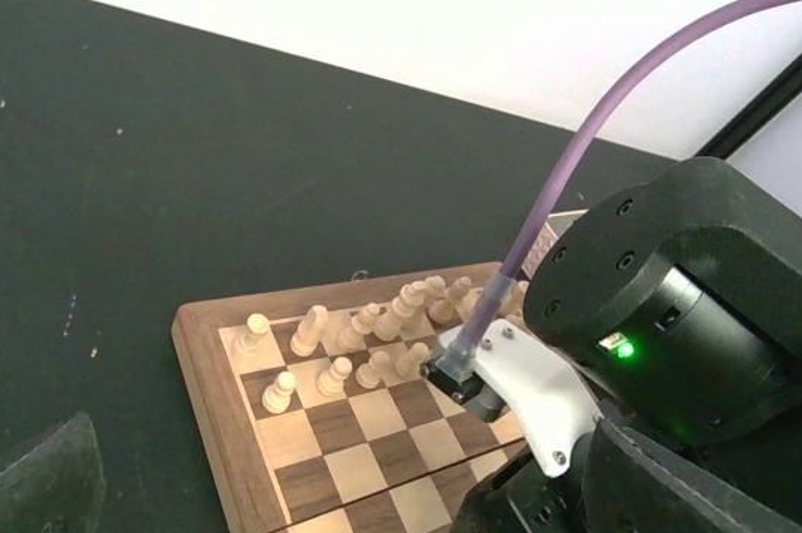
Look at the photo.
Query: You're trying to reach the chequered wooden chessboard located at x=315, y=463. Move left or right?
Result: left
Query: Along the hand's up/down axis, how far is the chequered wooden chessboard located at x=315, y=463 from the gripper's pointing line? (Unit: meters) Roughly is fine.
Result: 0.17 metres down
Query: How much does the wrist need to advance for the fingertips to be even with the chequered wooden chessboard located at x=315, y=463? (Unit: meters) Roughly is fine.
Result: 0.17 metres
